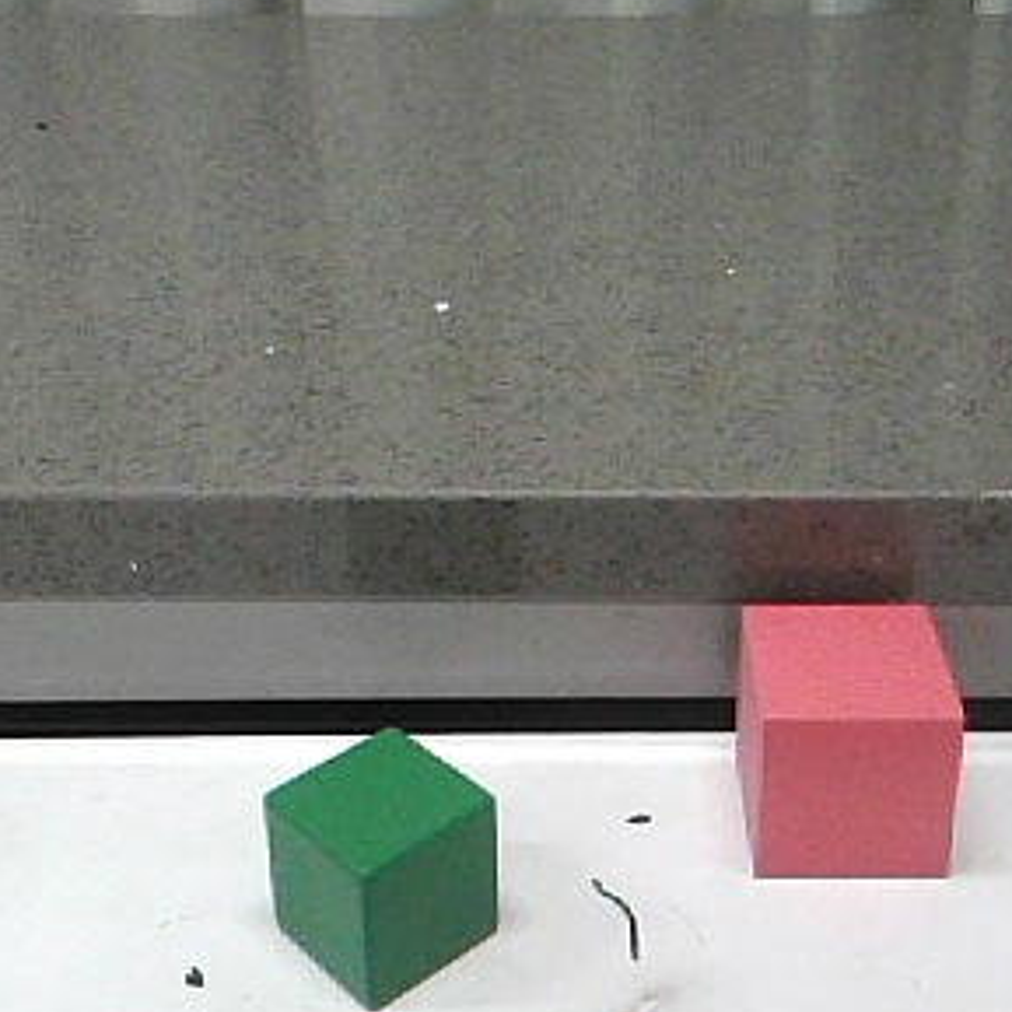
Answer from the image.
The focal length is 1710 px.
gripper opening for the green cube seen at column 379, row 835: 7.2 cm
the green cube seen at column 379, row 835 depth estimate: 47.1 cm
